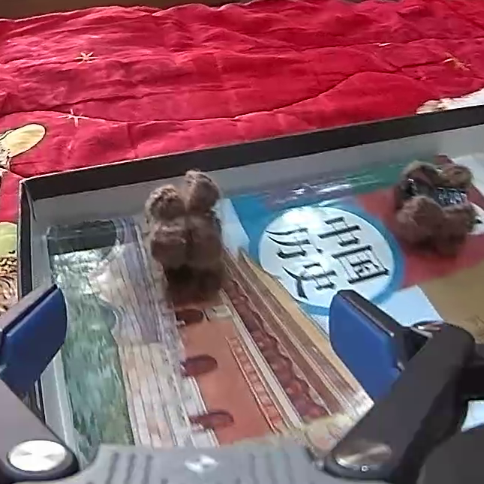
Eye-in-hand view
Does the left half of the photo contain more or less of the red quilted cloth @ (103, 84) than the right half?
more
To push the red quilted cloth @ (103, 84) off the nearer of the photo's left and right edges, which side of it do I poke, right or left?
right
